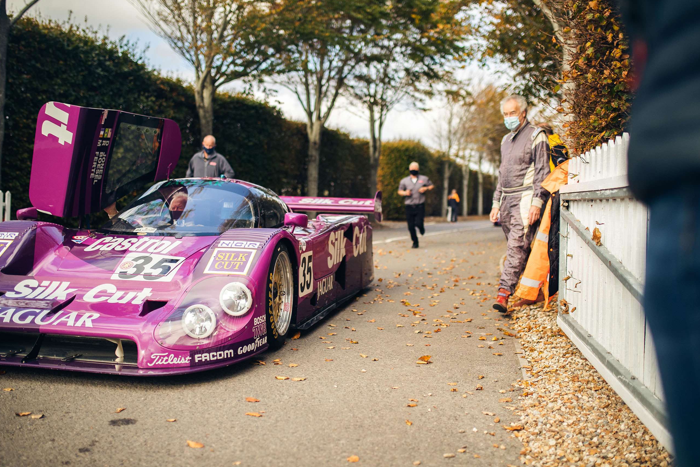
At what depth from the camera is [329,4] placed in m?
14.0

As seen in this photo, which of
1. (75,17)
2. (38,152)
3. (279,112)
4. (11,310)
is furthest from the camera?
(279,112)

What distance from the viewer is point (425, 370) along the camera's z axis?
3.86 m

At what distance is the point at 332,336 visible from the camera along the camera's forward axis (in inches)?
187

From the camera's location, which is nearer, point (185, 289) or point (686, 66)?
point (686, 66)

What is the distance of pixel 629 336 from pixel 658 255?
2065 millimetres

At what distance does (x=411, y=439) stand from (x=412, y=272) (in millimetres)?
6151

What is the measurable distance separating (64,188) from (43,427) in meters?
2.18

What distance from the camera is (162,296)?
3.61 metres

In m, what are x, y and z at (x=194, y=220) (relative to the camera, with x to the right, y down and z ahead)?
(-1.26, -0.10, 4.61)

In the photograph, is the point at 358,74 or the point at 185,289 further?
the point at 358,74

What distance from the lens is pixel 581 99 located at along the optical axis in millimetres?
4494

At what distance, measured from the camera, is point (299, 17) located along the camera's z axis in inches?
508

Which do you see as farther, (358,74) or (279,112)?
(358,74)

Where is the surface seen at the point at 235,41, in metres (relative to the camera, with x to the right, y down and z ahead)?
(-2.44, -4.08, 12.08)

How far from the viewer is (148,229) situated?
455 centimetres

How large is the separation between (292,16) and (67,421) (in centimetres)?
1130

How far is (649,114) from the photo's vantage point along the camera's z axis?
1.10 meters

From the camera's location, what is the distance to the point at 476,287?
7439 millimetres

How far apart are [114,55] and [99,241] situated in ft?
22.8

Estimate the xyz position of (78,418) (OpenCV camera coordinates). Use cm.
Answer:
(-134, 92, 282)

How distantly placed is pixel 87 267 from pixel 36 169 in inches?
36.5

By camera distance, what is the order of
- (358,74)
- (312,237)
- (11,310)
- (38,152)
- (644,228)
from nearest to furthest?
1. (644,228)
2. (11,310)
3. (38,152)
4. (312,237)
5. (358,74)
